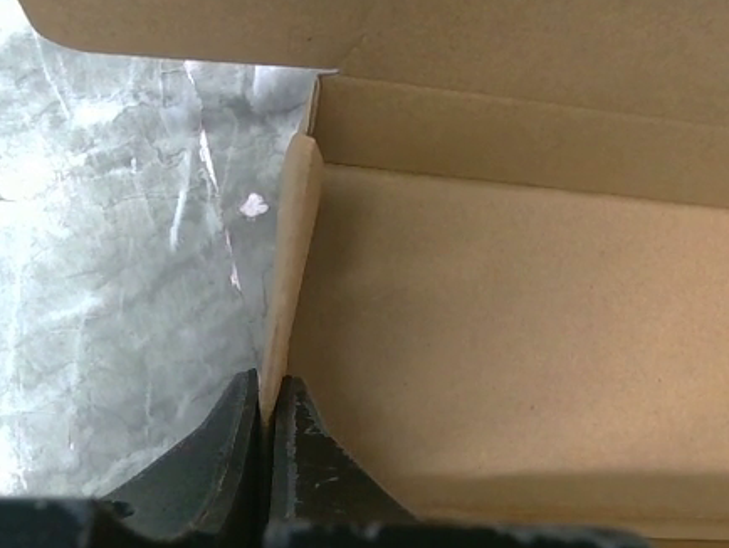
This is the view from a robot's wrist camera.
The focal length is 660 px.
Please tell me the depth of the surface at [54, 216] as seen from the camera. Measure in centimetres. 14.9 cm.
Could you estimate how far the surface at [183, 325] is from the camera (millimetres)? 161 mm.
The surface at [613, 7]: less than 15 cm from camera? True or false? True.
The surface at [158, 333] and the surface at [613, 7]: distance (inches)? 4.6 in.
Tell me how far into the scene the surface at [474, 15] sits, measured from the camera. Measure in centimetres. 10.9 cm.
